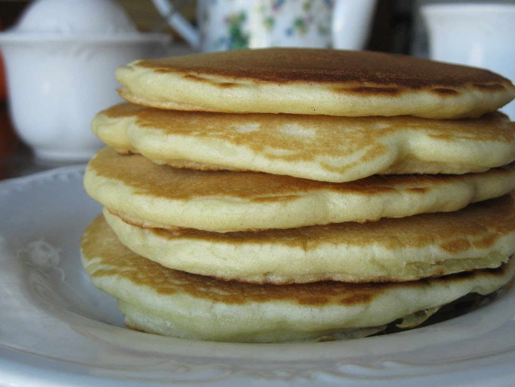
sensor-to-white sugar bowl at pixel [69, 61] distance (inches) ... 17.8
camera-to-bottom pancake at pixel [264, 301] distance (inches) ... 10.1
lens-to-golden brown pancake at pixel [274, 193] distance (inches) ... 10.2
